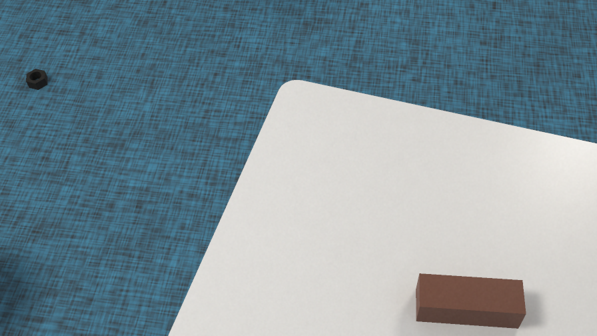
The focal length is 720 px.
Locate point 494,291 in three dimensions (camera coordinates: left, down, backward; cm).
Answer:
(-12.9, 8.1, -47.3)

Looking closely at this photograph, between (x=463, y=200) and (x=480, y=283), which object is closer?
(x=480, y=283)

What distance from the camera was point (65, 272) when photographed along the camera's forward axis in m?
0.520

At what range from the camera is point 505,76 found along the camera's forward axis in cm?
62.0

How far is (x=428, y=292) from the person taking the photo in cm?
47.4

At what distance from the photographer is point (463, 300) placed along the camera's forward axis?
18.51 inches

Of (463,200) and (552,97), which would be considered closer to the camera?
(463,200)

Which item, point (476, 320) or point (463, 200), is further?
point (463, 200)

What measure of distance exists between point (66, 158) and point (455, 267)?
319 mm

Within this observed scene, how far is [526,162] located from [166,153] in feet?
0.943

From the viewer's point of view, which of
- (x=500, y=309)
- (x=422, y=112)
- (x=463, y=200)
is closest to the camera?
(x=500, y=309)

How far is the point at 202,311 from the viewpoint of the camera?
497 mm

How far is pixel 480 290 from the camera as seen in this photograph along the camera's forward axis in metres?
0.474

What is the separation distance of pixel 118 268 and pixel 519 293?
0.921 ft

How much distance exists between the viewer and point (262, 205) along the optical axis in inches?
21.54

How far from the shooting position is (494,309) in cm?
46.6

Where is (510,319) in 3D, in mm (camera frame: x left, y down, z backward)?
(-140, 100, -472)

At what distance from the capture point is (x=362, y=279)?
1.665ft

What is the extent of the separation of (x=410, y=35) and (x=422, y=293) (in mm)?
272

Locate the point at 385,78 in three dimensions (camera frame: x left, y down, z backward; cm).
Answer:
(-7.6, -7.8, -62.3)

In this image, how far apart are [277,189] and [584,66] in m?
0.293

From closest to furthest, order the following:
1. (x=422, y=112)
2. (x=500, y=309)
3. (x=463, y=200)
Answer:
1. (x=500, y=309)
2. (x=463, y=200)
3. (x=422, y=112)
